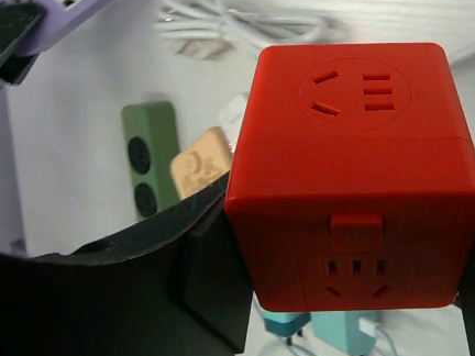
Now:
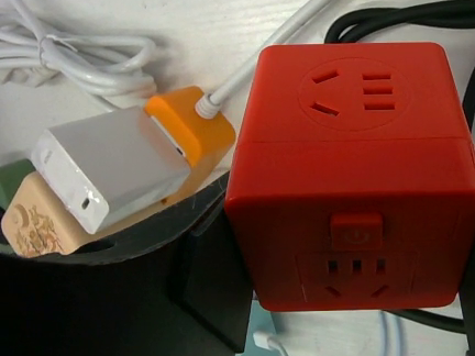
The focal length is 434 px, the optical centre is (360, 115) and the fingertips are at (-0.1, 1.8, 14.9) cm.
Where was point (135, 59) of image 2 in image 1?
[305, 36]
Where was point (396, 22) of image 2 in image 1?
out of view
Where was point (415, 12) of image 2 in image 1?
out of view
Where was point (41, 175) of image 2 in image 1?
[223, 132]
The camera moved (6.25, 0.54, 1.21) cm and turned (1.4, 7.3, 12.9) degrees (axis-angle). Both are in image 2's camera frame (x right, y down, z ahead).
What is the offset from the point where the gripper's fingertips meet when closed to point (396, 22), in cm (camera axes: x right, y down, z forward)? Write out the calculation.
Match in image 1: out of view, so can't triangulate
Estimated depth ≈ 20.8 cm
Right of the camera = (x − centre x) × depth ÷ focal length = (396 − 360) × 20.8 ÷ 434 = 1.7 cm
Down from the camera = (y − centre y) × depth ÷ focal length = (22 − 115) × 20.8 ÷ 434 = -4.5 cm
Offset = (right, down, depth) − fingertips = (1.7, -4.5, 20.8) − (-0.1, 1.8, 14.9) = (1.8, -6.3, 5.9) cm
If I closed now, would that point be between the fingertips? no
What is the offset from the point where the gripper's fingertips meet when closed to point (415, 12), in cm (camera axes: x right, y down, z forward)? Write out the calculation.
Match in image 1: out of view, so can't triangulate
Estimated depth ≈ 20.3 cm
Right of the camera = (x − centre x) × depth ÷ focal length = (415 − 360) × 20.3 ÷ 434 = 2.6 cm
Down from the camera = (y − centre y) × depth ÷ focal length = (12 − 115) × 20.3 ÷ 434 = -4.8 cm
Offset = (right, down, depth) − fingertips = (2.6, -4.8, 20.3) − (-0.1, 1.8, 14.9) = (2.7, -6.6, 5.4) cm
If I closed now, would that point be between the fingertips? no
